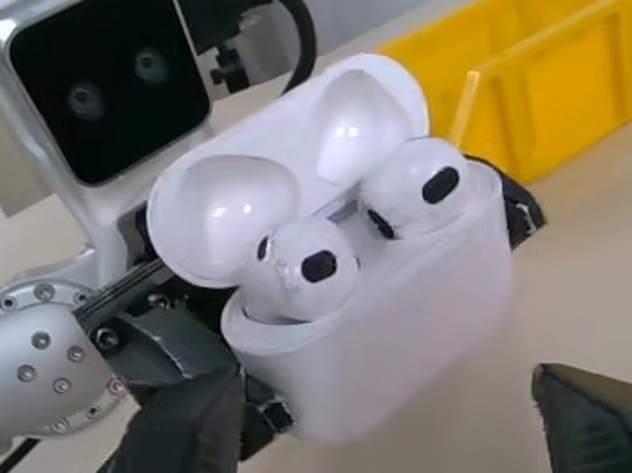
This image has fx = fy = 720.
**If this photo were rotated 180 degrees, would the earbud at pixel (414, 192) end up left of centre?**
yes

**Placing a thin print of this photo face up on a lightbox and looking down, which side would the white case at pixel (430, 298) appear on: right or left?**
right

